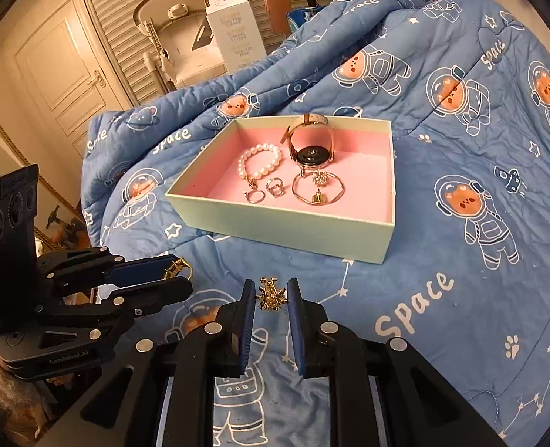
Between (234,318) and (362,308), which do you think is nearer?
(234,318)

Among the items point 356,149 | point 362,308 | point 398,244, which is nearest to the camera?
point 362,308

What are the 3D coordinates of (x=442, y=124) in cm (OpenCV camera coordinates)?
(22.6, -13.4, 22.1)

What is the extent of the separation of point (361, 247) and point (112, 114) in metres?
0.445

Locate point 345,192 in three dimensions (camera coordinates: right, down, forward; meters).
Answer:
(0.070, -0.031, 0.217)

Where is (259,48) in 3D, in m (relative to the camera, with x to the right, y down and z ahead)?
(-0.038, -0.454, 0.461)

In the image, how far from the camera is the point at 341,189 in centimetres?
22.0

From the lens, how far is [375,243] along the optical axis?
143 mm

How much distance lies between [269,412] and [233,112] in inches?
14.69

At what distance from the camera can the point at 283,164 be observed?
0.868ft

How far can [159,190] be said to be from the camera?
27.7cm

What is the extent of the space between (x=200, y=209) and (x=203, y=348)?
0.145m

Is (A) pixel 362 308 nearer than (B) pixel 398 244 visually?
Yes

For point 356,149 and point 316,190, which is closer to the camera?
point 316,190

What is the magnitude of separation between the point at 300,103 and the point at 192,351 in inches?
13.86

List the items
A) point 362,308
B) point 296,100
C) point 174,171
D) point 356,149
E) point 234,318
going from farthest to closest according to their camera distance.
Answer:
point 296,100 → point 174,171 → point 356,149 → point 362,308 → point 234,318

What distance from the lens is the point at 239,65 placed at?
1.613ft

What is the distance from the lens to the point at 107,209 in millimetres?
299

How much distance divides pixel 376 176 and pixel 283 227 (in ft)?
0.414

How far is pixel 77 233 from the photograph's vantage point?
1.283 m

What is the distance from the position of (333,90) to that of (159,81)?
116.0 centimetres

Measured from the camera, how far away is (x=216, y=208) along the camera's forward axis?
181 mm

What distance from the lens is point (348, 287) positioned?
6.16 inches
